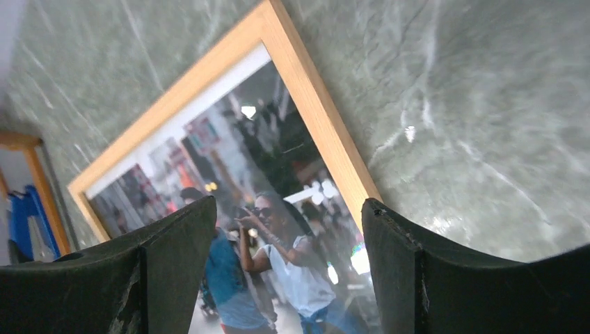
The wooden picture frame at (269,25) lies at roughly 22 cm from the camera.
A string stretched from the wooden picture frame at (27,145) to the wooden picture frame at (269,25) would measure 48 cm.
